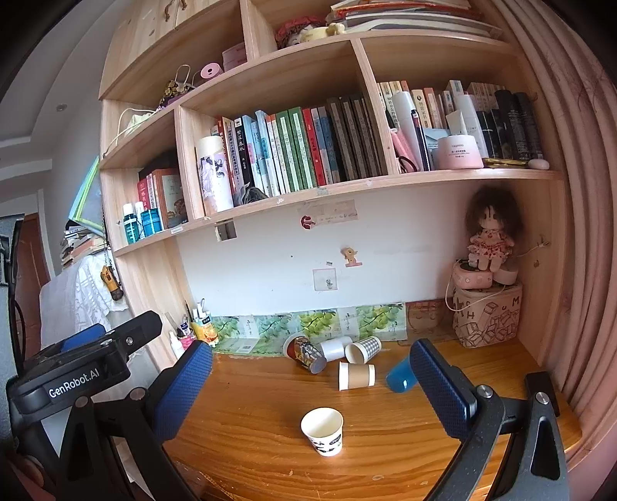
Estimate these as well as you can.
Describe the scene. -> A two-jawed gripper reaches over a wooden desk where several cups are scattered, most of them tipped over. Above the desk are wooden shelves filled with books and other items. A pink curtain hangs on the right.
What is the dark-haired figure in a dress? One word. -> Doll
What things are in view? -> Cups, a wooden desk, shelves, books, bottles, a doll, a patterned box-like item, a curtain and a gripper are in view.
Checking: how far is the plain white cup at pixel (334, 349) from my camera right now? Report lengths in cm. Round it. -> Looking through the camera, the plain white cup at pixel (334, 349) is about 64 centimetres away.
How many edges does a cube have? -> Twelve edges
